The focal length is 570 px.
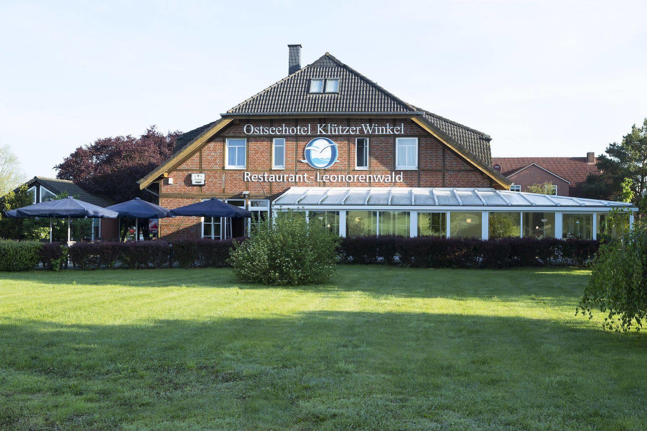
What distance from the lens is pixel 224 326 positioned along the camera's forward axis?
7.26m

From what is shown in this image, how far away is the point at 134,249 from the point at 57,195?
14056 mm

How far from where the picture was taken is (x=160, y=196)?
882 inches

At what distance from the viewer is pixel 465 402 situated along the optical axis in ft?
14.3

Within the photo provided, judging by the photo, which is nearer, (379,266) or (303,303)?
(303,303)

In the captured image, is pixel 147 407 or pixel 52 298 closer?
pixel 147 407

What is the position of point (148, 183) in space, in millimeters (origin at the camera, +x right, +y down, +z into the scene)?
(-6821, -1254, 22141)

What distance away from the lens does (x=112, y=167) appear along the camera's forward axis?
37.0 meters

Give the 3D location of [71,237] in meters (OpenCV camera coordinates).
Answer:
(-11.17, 0.95, 25.16)

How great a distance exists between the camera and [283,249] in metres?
12.5

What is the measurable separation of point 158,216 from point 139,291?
907cm

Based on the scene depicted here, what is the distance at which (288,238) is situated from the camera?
12.6 m

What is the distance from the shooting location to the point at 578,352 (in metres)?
6.09

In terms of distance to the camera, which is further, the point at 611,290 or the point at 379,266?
the point at 379,266

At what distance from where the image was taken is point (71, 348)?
5.96m

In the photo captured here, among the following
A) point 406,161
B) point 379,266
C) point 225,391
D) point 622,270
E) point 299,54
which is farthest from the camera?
point 299,54

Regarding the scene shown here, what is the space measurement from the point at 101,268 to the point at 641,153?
44794 mm

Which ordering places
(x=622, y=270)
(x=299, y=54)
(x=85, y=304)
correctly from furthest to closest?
(x=299, y=54) → (x=85, y=304) → (x=622, y=270)

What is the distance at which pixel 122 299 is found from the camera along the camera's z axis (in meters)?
9.58

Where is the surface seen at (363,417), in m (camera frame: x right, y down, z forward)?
(0.29, 1.44, 4.04)

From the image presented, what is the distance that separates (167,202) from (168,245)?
6.43 m

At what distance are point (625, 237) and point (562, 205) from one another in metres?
12.4

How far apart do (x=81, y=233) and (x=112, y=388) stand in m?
22.9
